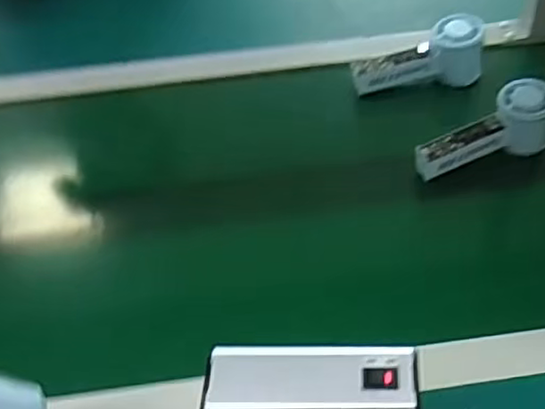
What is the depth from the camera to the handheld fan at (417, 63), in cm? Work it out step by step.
Opposite edges: (349, 65), (481, 54)
Physical span parallel to the image plane ~ 15.3 cm
Span in pixels = sqrt((481 - 349)**2 + (65 - 54)**2) = 132 px
Focal length ~ 660 px
Distance from the camera = focal length * physical span / span in pixels = 660 * 15.3 / 132 = 76.5 cm
